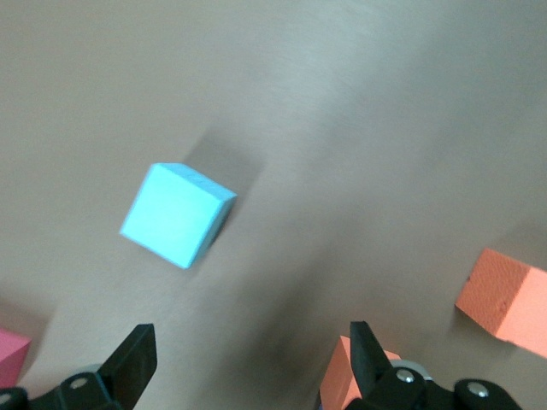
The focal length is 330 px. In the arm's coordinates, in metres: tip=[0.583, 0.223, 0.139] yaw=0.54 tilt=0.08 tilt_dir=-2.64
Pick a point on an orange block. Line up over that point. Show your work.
Orange block: pixel (504, 294)
Where the gripper would land: (274, 253)
Error right in the image ≈ 0.183 m
Error up in the image ≈ -0.022 m
Image right, in the arm's axes = (cos(yaw), sin(yaw)) = (cos(0.54), sin(0.54)) = (0.858, 0.514)
Image up, in the arm's axes = (-sin(yaw), cos(yaw)) = (-0.514, 0.858)
Move = error right × image right + error up × image up = 0.183 × (0.858, 0.514) + (-0.022) × (-0.514, 0.858) = (0.168, 0.075) m
Target = tip + move = (0.583, 0.223) + (0.168, 0.075) = (0.751, 0.298) m
Distance to move = √(0.168² + 0.075²) = 0.184 m
Already lined up (within 0.02 m)? 0.184 ≥ 0.02, so no
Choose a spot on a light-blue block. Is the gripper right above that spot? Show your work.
Light-blue block: pixel (179, 211)
Where the gripper would land: (274, 253)
Error right in the image ≈ -0.068 m
Error up in the image ≈ 0.046 m
Image right, in the arm's axes = (cos(yaw), sin(yaw)) = (cos(0.54), sin(0.54)) = (0.858, 0.514)
Image up, in the arm's axes = (-sin(yaw), cos(yaw)) = (-0.514, 0.858)
Move = error right × image right + error up × image up = -0.068 × (0.858, 0.514) + 0.046 × (-0.514, 0.858) = (-0.082, 0.005) m
Target = tip + move = (0.583, 0.223) + (-0.082, 0.005) = (0.501, 0.228) m
Distance to move = √((-0.082)² + 0.005²) = 0.082 m
Lined up (within 0.02 m)? 0.082 ≥ 0.02, so no
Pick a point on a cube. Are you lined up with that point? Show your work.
Cube: pixel (14, 345)
Where the gripper would land: (274, 253)
Error right in the image ≈ -0.252 m
Error up in the image ≈ -0.089 m
Image right, in the arm's axes = (cos(yaw), sin(yaw)) = (cos(0.54), sin(0.54)) = (0.858, 0.514)
Image up, in the arm's axes = (-sin(yaw), cos(yaw)) = (-0.514, 0.858)
Move = error right × image right + error up × image up = -0.252 × (0.858, 0.514) + (-0.089) × (-0.514, 0.858) = (-0.170, -0.206) m
Target = tip + move = (0.583, 0.223) + (-0.170, -0.206) = (0.413, 0.017) m
Distance to move = √((-0.170)² + (-0.206)²) = 0.267 m
Lined up (within 0.02 m)? 0.267 ≥ 0.02, so no
